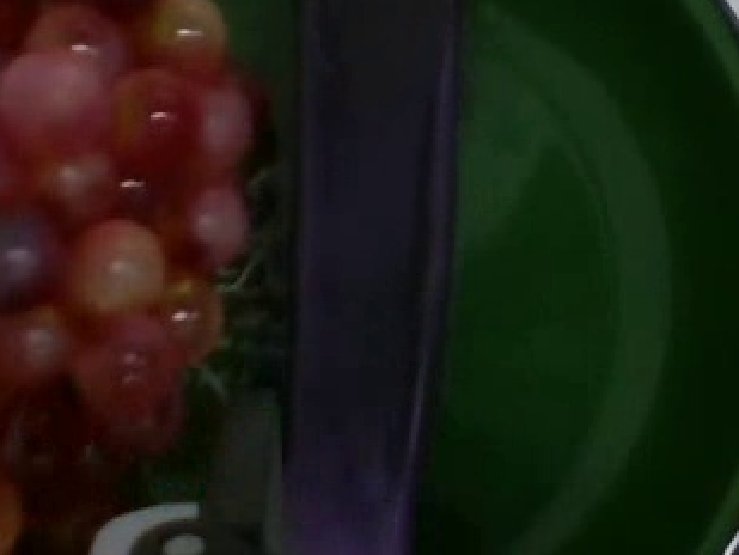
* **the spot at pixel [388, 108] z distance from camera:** 30cm.
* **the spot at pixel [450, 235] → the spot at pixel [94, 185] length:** 7cm.
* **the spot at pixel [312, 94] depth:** 30cm.
